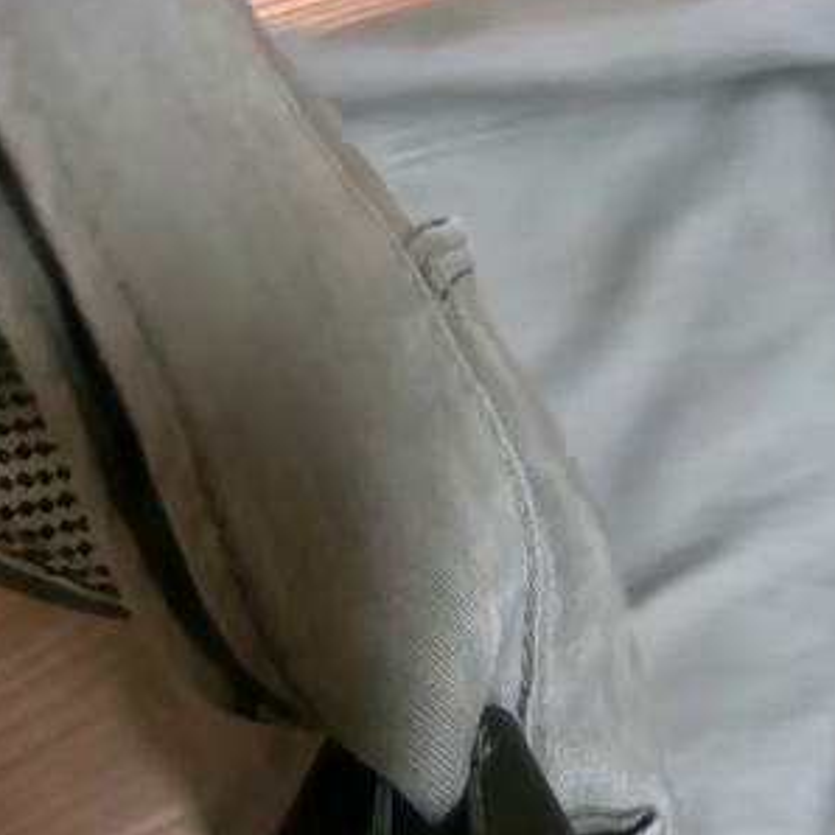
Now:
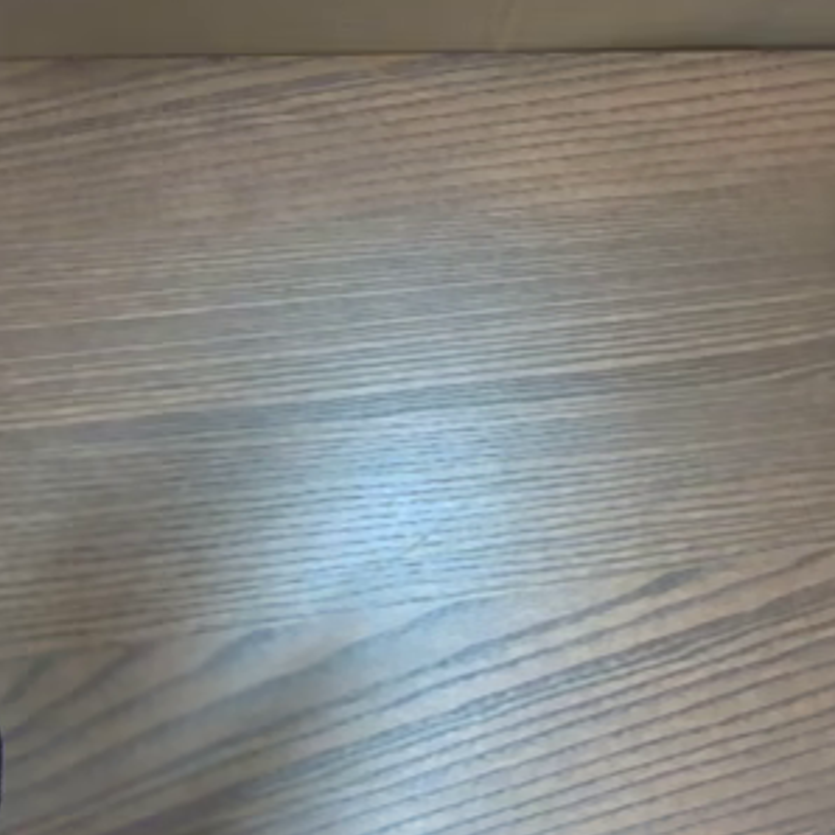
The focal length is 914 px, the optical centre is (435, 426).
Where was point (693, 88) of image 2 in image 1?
out of view
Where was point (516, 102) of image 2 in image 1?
out of view
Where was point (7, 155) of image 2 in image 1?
out of view
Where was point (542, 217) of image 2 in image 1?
out of view
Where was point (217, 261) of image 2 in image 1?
out of view
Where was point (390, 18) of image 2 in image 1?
out of view
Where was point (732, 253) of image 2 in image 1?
out of view
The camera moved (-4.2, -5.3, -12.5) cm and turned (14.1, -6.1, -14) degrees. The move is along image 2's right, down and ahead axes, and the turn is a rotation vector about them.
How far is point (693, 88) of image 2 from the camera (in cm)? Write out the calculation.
In image 1: out of view, so can't triangulate
Depth ≈ 45.8 cm
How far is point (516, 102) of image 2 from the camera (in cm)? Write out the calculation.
In image 1: out of view, so can't triangulate
Depth ≈ 43.7 cm
